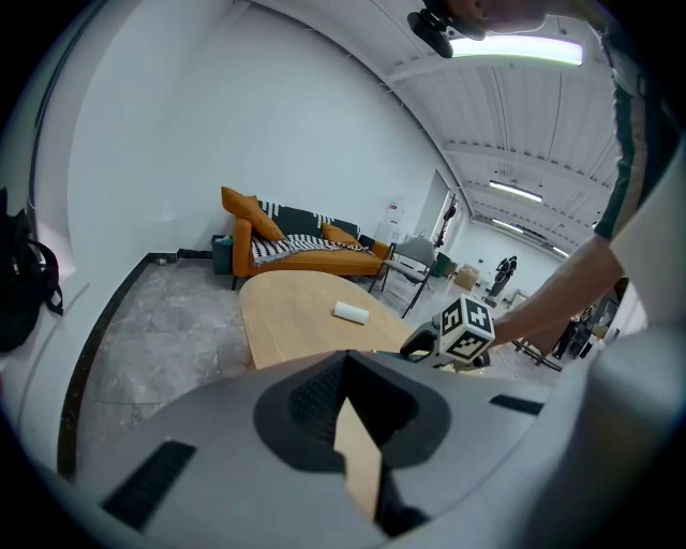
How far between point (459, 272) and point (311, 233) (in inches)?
182.68

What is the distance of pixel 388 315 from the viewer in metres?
0.574

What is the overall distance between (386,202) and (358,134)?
1.104 metres

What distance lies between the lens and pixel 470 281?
4.101m

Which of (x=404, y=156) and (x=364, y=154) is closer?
(x=364, y=154)

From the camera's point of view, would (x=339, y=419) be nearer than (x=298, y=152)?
Yes

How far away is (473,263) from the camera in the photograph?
473.3 cm

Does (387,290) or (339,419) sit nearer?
(339,419)

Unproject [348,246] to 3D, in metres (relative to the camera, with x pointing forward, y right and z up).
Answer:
(1.812, 0.054, 0.308)

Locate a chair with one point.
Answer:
(413, 264)

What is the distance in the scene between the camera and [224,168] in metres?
1.095

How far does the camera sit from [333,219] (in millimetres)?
2003

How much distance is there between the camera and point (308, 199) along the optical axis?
5.648 ft

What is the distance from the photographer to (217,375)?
51.9 cm

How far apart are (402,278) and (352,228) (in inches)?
52.88

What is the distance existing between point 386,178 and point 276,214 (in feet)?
5.667

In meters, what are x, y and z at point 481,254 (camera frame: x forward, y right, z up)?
(4.530, 4.681, 0.634)

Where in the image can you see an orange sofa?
(312, 261)

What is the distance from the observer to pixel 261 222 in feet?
3.306
